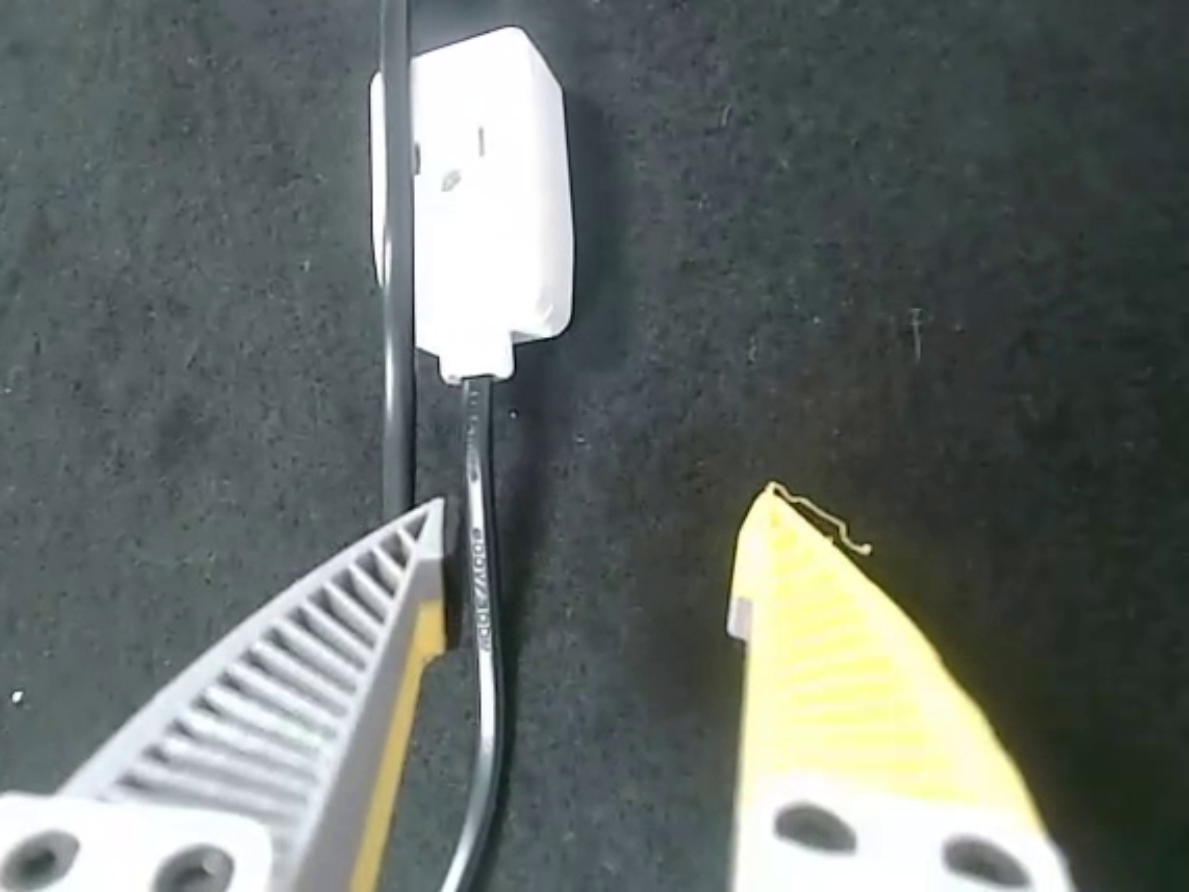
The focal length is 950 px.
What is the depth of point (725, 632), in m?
0.143
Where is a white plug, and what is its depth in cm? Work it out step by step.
Position in the image: (488, 101)
Edges: (491, 32), (495, 378)
Size in pixels = √((495 - 491)² + (378 - 32)²) = 346 px
Real size ≈ 5.6 cm
Depth = focal length · real size / size in pixels = 950 · 5.6 / 346 = 15.4 cm
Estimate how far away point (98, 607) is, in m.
0.187
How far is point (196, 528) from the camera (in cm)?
18.2
